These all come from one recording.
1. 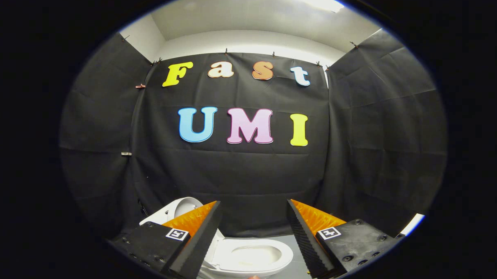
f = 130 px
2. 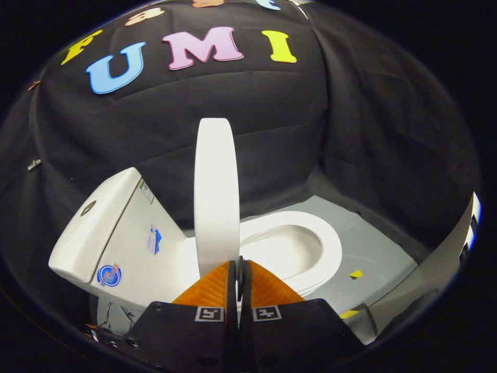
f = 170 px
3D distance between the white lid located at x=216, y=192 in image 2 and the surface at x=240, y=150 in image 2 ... 74.5 centimetres.
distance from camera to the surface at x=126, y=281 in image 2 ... 17.1 centimetres.
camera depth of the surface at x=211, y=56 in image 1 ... 110.1 centimetres.
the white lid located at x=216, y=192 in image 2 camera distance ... 12.5 centimetres.
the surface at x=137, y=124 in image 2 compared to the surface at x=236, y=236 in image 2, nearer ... The surface at x=236, y=236 in image 2.
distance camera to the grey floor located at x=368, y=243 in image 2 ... 72.9 centimetres.
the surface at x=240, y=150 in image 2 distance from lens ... 84.0 centimetres.
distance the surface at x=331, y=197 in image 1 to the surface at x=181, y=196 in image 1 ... 126.8 centimetres.
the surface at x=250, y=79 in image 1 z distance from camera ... 108.1 centimetres.
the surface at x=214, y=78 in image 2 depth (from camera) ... 59.0 centimetres.
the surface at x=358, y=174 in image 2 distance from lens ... 90.3 centimetres.
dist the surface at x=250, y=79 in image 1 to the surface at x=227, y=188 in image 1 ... 105.2 centimetres.
